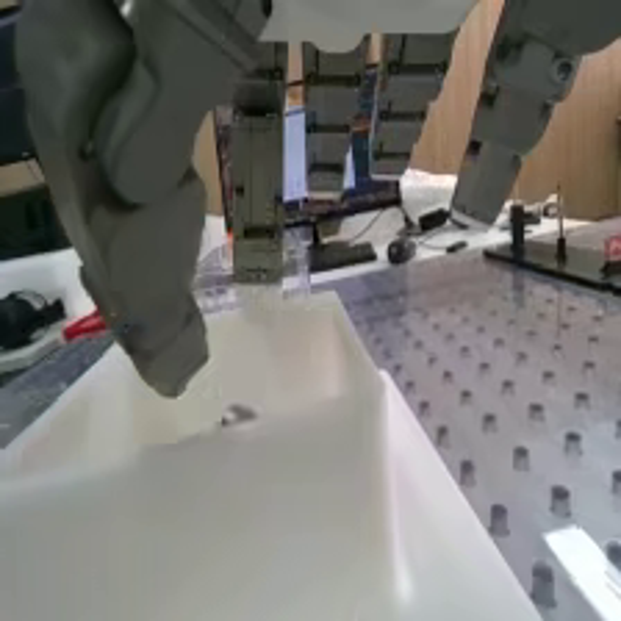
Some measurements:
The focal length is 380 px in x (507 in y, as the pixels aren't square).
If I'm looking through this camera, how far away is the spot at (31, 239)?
Roughly 101.7 cm.
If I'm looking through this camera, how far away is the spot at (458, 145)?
Roughly 259.0 cm.
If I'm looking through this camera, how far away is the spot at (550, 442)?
Roughly 16.2 cm.
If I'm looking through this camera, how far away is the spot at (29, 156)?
Roughly 113.8 cm.
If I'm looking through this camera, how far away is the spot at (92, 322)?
Roughly 80.9 cm.
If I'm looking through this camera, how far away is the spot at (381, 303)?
Roughly 38.6 cm.
